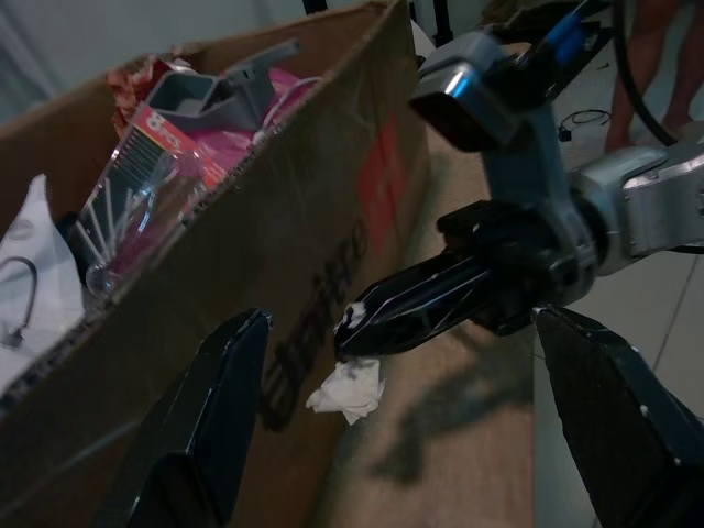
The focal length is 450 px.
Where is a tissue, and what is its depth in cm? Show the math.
Location: (349, 387)
Edges: (326, 378), (381, 398)
Span in pixels = √((381 − 326)² + (398 − 378)²) = 59 px
True span ≈ 2.4 cm
Distance from the camera = focal length × true span ÷ span in pixels = 450 × 2.4 ÷ 59 = 18.3 cm
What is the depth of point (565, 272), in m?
0.192
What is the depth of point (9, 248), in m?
0.273
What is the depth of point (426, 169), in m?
0.422
